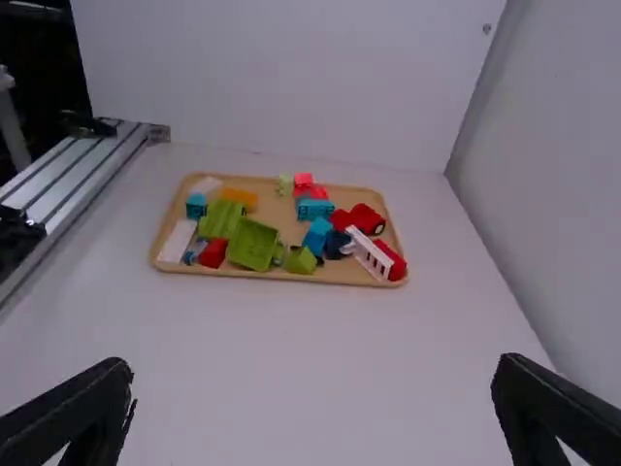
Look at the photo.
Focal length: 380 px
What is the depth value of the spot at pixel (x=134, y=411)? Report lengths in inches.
14.6 inches.
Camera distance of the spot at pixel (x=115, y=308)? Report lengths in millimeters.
464 millimeters.
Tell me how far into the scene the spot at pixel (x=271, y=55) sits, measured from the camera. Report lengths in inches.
29.1 inches.
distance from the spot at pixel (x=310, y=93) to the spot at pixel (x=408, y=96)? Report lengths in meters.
0.206 meters.
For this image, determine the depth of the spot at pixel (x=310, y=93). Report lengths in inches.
30.8 inches.
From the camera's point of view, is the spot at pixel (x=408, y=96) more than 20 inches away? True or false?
True.
